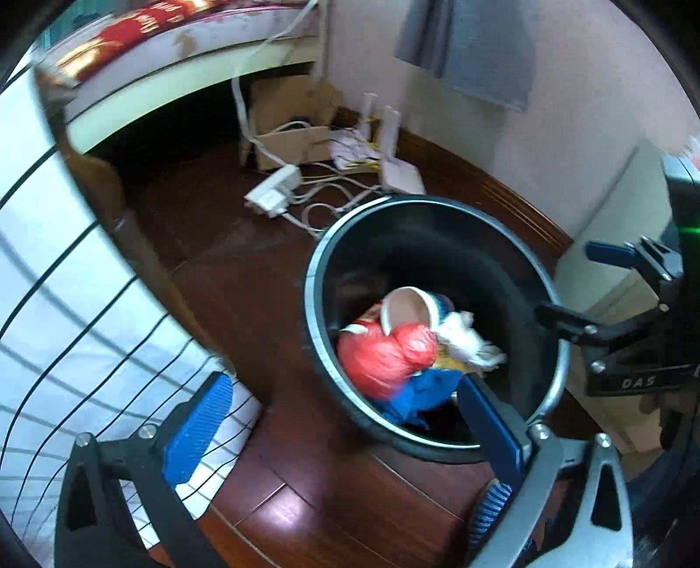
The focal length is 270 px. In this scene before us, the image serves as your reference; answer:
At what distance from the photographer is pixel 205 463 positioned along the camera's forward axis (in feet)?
0.951

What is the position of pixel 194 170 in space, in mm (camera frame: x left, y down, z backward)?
(445, -389, -657)

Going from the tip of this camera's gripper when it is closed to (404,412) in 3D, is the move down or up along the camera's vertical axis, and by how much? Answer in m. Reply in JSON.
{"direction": "down", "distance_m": 0.082}

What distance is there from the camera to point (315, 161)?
2.133 ft

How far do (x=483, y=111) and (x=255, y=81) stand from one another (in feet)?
2.178

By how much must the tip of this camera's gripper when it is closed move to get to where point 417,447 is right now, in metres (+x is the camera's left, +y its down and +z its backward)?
(-0.045, 0.054, -0.007)

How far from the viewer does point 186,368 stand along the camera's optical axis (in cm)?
18.0

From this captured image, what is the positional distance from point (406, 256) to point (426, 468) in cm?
31.7

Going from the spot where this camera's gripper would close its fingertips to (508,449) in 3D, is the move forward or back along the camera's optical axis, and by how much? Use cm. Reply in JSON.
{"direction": "back", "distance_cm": 6.7}

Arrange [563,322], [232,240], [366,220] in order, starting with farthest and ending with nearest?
1. [232,240]
2. [366,220]
3. [563,322]

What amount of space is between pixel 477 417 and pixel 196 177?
2.720 feet

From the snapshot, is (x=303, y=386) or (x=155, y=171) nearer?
(x=303, y=386)

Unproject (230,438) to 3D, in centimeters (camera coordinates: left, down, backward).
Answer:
(15.0, 18.9, -30.4)

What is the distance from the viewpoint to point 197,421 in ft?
0.263

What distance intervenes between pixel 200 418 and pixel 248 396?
0.797 feet

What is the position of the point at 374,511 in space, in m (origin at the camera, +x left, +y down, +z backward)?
(-0.049, 0.317, -0.301)

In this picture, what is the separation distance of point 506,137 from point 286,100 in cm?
66.1

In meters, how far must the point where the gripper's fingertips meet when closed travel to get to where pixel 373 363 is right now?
0.123

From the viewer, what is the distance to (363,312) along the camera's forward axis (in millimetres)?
356

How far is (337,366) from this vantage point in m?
0.163

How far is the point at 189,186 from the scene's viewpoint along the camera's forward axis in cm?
61.7

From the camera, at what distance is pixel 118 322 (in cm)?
10.5

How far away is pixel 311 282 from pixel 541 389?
21.3 cm

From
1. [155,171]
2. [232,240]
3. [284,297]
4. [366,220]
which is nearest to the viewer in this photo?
[366,220]

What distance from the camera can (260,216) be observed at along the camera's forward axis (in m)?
0.559

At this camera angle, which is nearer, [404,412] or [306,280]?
[306,280]
